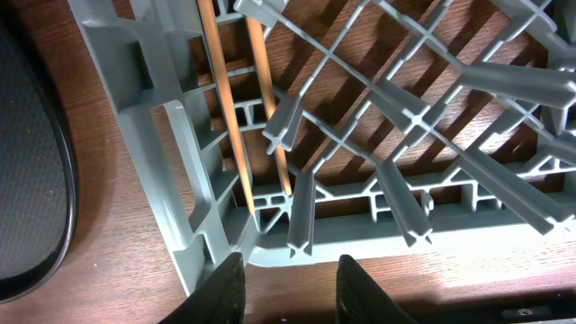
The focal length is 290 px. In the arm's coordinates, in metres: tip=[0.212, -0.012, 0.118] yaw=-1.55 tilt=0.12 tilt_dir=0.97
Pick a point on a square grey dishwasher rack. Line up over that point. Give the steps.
Square grey dishwasher rack: pixel (407, 225)
Spot straight below the gripper: (303, 148)
Error right in the picture ≈ 0.051 m
Error up in the picture ≈ -0.006 m
Picture right, in the arm's axes = (cos(yaw), sin(yaw)) = (cos(-1.55), sin(-1.55)) = (0.021, -1.000)
Picture up, in the arm's axes = (-sin(yaw), cos(yaw)) = (1.000, 0.021)
Move = error right · picture right + error up · picture up = 0.051 · (0.021, -1.000) + (-0.006) · (1.000, 0.021) = (-0.005, -0.051) m
New position = tip + move = (0.212, -0.012) + (-0.005, -0.051) = (0.207, -0.063) m
Distance to move = √((-0.005)² + (-0.051)²) = 0.051 m
Lined up before the move (within 0.02 m)? 0.051 ≥ 0.02, so no
